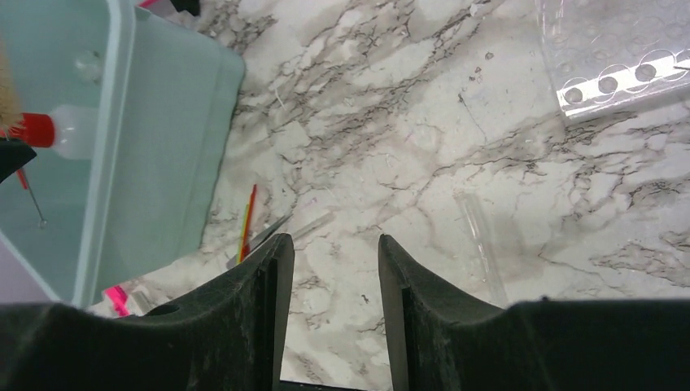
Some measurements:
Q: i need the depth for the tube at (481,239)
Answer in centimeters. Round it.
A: About 28 cm.
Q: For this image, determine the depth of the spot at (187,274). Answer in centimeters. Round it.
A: About 46 cm.
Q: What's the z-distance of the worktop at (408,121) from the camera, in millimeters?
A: About 295 mm.
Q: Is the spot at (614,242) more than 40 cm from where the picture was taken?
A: No.
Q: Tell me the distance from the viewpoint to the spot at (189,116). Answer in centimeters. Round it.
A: About 33 cm.
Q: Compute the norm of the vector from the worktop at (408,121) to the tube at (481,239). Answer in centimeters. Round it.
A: About 11 cm.
